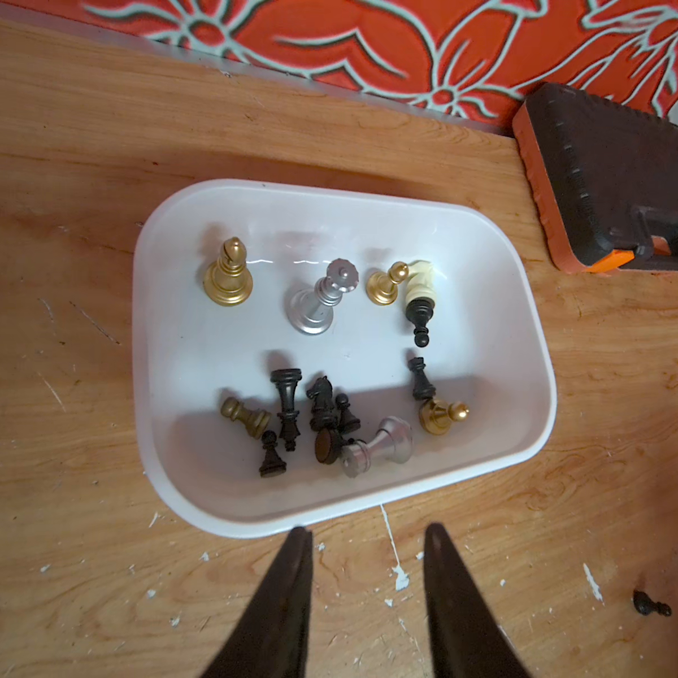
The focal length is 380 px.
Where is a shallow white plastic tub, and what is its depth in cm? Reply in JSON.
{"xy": [207, 349], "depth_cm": 23.1}
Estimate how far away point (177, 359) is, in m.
0.222
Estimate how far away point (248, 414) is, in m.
0.222
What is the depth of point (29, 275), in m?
0.207
